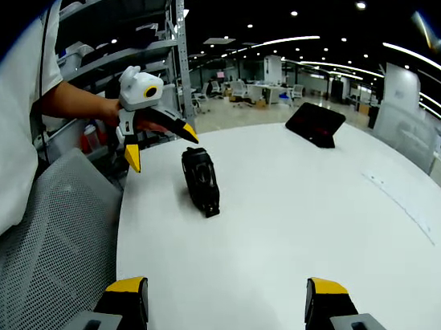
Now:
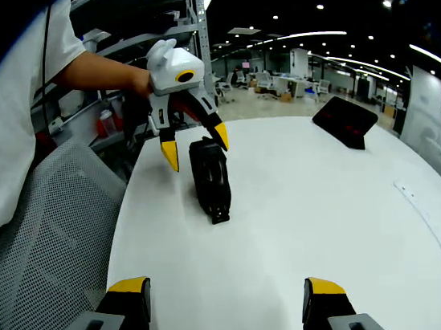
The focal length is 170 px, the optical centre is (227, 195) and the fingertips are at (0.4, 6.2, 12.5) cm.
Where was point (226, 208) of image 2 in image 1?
[216, 204]
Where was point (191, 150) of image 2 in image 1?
[184, 158]
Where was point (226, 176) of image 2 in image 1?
[214, 177]
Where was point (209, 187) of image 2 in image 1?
[201, 186]
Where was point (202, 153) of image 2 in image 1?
[193, 160]
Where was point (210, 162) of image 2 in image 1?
[201, 167]
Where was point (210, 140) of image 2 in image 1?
[197, 149]
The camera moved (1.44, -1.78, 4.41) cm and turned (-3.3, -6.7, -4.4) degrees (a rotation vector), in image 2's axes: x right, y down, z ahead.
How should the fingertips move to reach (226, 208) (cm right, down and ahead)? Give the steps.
In image 1: (216, 204)
Lens distortion: small
Without the rotation = (216, 204) rotated by (3.3, 6.7, 4.4) degrees = (236, 194)
Parallax in y = 194 - 208 = -14 px
Pixels from centre = 194 - 195 = -1 px
Depth = (focal length × move down - pixels from centre × move ahead) / parallax = (170 × (-1.78) - (-1) × 4.41) / (-14) = (-302.6 - (-4.41)) / (-14) = -298.19 / (-14) = 21.3 cm
Right of the camera = (x - centre x) × depth / focal length = (226 - 227) × 21.3 / 170 = -0.1 cm
Down from the camera = (y - centre y) × depth / focal length = (208 - 195) × 21.3 / 170 = 1.6 cm
From the fingertips = (right, down, depth) - fingertips = (-0.1, 1.6, 21.3) - (0.4, 6.2, 12.5) = (-0.5, -4.6, 8.8) cm
Between the fingers? no
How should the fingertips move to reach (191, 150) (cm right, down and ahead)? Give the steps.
In image 1: (184, 158)
Lens distortion: small
Without the rotation = (184, 158) rotated by (3.3, 6.7, 4.4) degrees = (207, 146)
Parallax in x = 207 - 191 = 16 px
Pixels from centre = 207 - 227 = -20 px
Depth = (focal length × move right - pixels from centre × move ahead) / parallax = (170 × 1.44 - (-20) × 4.41) / 16 = (244.8 - (-88.2)) / 16 = 333 / 16 = 20.8 cm
Right of the camera ≈ -4.6 cm
Down from the camera ≈ -5.7 cm
From the fingertips = (right, down, depth) - fingertips = (-4.6, -5.7, 20.8) - (0.4, 6.2, 12.5) = (-5.0, -11.9, 8.3) cm
Between the fingers? no
